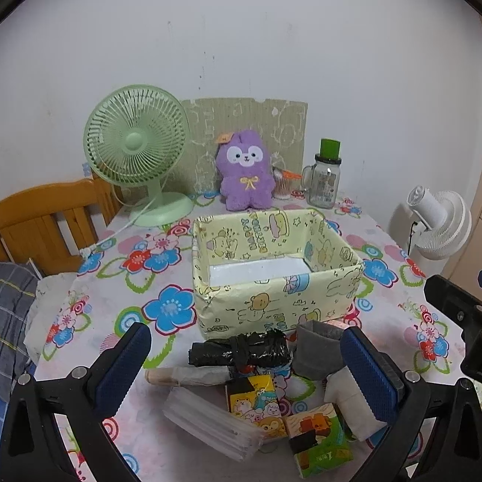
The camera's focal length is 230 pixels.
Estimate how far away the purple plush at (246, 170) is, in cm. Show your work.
Actual size ~ 13.3 cm
Edge pixels: (219, 175), (271, 166)
Size in pixels = sqrt((271 - 219)**2 + (175 - 166)**2) = 53 px
Distance = focal length * actual size / size in pixels = 230 * 13.3 / 53 = 57.7 cm
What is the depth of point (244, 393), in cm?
20.2
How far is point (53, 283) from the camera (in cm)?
47.3
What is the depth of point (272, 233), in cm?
36.1
